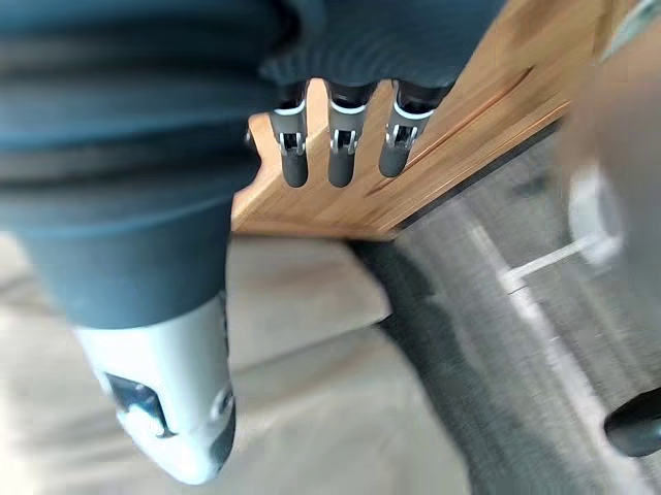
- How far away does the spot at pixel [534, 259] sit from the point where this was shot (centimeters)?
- It's 53.6 cm away.
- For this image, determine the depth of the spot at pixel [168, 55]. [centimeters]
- Approximately 3.7 cm.
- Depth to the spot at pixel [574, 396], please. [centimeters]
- Looks like 48.4 cm.
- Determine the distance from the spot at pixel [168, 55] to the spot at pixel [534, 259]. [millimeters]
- Around 628 mm.
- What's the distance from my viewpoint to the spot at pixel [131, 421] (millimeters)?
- I'd say 71 mm.
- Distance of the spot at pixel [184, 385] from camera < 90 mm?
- Yes.
